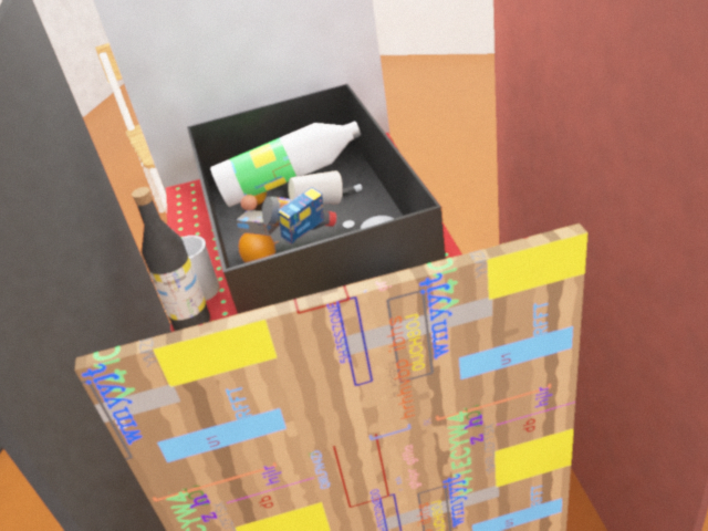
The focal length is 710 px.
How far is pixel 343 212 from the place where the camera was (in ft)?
5.21

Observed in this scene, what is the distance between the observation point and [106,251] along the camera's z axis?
1.55m

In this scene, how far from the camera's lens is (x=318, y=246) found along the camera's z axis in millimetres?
1229

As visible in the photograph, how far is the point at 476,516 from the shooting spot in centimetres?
115.6

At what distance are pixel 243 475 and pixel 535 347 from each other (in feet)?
1.41

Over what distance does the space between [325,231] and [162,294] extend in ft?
1.32

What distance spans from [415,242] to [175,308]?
45.9 centimetres

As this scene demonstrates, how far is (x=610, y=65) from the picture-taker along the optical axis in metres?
1.27

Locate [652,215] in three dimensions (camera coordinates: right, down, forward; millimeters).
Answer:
(528, -89, 1259)

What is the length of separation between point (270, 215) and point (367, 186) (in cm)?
36.2

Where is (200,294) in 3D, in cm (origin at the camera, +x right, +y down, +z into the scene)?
(-28.9, 5.5, 133.1)

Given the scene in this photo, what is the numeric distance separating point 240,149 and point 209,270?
1.459ft

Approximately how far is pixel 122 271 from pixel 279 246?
15.79 inches

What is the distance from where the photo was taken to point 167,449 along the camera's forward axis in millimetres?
899

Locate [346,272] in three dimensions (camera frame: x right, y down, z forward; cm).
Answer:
(-1.3, 1.3, 128.1)

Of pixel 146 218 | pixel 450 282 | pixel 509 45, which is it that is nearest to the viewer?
pixel 450 282

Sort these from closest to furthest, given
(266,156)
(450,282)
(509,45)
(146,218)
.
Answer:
1. (450,282)
2. (146,218)
3. (266,156)
4. (509,45)

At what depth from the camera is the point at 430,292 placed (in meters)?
0.84

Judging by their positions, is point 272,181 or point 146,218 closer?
point 146,218

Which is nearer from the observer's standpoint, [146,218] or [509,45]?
[146,218]

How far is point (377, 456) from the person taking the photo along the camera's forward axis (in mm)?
1005

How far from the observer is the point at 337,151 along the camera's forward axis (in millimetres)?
1467
